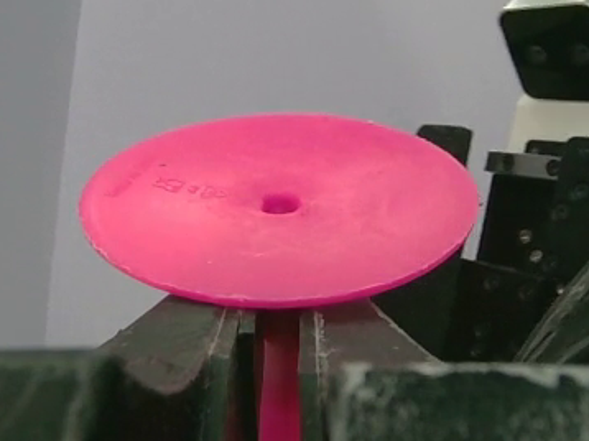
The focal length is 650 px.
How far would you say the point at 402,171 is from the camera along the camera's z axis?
0.130 meters

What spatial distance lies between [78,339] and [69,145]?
11.52 inches

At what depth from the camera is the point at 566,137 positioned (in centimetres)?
24.9

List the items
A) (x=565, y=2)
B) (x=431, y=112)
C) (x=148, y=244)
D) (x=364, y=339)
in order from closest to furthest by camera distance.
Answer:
(x=364, y=339) → (x=148, y=244) → (x=565, y=2) → (x=431, y=112)

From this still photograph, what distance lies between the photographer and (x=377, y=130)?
147mm

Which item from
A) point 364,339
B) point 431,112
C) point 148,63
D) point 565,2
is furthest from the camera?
point 148,63

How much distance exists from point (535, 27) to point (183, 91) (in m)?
0.655

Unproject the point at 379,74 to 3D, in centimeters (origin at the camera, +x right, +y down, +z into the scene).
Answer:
(10.4, -17.9, 77.5)

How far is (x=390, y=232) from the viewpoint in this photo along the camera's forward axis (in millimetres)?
109

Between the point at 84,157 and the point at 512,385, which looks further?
the point at 84,157

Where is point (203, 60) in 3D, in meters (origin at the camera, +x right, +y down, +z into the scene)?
(-0.118, -0.208, 0.821)

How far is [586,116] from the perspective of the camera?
24.3 centimetres

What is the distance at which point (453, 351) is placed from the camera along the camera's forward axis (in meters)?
0.247

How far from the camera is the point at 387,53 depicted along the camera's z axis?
0.767m

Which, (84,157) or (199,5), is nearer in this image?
(199,5)

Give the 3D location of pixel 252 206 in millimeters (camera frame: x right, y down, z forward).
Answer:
(-8, -3, 118)

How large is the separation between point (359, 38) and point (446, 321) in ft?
1.939

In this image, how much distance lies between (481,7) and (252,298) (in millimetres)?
724

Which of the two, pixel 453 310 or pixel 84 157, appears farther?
pixel 84 157

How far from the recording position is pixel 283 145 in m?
0.141

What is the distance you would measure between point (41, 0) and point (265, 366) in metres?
0.790

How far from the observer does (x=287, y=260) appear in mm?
102

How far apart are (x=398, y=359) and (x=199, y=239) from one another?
4.4 cm
